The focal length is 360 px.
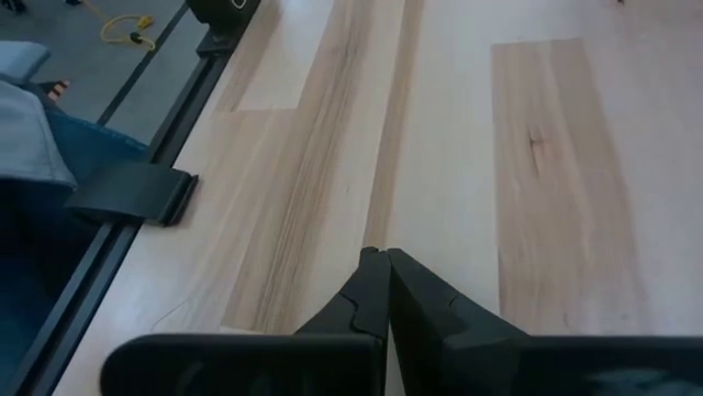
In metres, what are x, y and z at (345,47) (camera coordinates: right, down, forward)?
(-0.003, -0.079, 0.186)

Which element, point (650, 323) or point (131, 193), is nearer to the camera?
point (650, 323)

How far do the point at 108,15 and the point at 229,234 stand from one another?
9.395 ft

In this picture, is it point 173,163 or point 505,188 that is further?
point 173,163

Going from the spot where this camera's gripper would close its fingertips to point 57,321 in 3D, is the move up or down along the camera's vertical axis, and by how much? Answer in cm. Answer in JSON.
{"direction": "down", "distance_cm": 2.7}

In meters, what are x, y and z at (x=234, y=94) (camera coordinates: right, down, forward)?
(-0.061, -0.055, 0.184)

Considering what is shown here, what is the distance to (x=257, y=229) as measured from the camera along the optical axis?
5.29 inches

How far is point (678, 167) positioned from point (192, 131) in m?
0.194

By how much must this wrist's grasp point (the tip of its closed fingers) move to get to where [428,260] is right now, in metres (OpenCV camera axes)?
(0.014, 0.001, 0.004)

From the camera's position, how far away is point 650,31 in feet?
0.480

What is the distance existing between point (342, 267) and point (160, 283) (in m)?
0.068

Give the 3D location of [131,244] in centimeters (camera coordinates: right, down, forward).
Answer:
(-9.2, 1.9, 14.7)

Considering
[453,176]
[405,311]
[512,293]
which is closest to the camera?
[405,311]

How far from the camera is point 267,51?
20.0cm

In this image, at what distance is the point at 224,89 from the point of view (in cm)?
18.9

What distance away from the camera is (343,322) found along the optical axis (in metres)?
0.062

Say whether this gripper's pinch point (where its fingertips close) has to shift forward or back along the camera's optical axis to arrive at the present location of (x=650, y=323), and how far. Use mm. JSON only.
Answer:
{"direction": "back", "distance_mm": 18}

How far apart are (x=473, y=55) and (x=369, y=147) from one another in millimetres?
68

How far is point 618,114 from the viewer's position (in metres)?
0.128

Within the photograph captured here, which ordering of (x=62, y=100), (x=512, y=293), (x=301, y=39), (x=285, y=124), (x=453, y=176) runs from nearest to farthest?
(x=512, y=293) < (x=453, y=176) < (x=285, y=124) < (x=301, y=39) < (x=62, y=100)

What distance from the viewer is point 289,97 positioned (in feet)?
0.568

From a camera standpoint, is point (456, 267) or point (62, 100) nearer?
point (456, 267)

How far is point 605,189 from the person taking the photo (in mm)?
114

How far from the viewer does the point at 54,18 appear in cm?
243.1

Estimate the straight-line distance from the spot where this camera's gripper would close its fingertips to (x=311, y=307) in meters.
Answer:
0.028

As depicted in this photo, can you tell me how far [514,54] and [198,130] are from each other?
151mm

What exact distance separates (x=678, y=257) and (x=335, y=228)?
0.101 m
